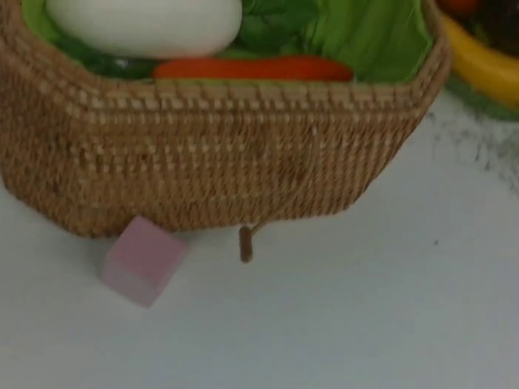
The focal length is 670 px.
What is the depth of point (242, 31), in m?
0.525
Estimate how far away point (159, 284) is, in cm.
37.6
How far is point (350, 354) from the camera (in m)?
0.452
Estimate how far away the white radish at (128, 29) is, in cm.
45.2
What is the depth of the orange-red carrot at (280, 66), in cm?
47.0
